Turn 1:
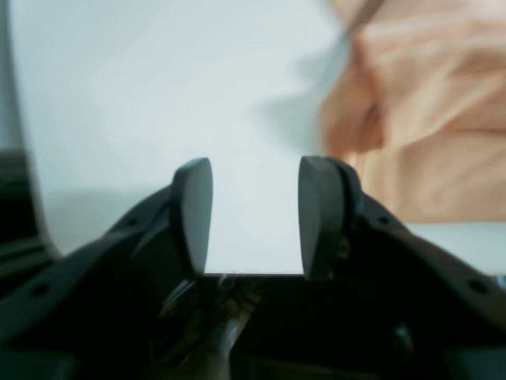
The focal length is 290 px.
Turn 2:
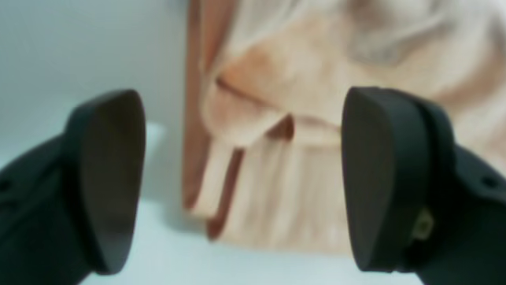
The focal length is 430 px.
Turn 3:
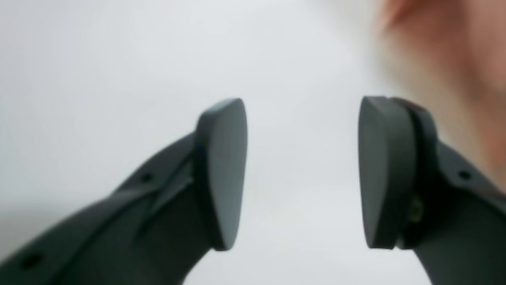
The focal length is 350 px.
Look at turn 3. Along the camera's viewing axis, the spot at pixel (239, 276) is 0.254m out.
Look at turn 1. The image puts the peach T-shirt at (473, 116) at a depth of 0.182m.
